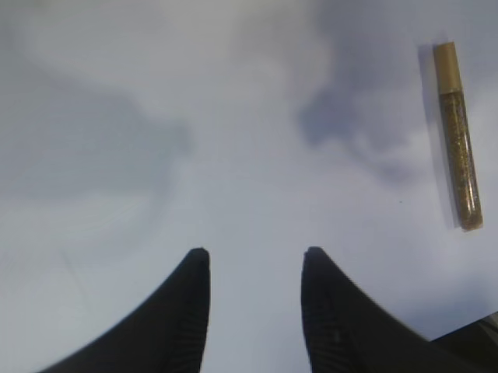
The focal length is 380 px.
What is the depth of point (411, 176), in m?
0.267
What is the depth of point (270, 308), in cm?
26.3
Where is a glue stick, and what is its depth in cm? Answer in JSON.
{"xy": [457, 137], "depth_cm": 25.8}
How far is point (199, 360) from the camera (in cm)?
10.4
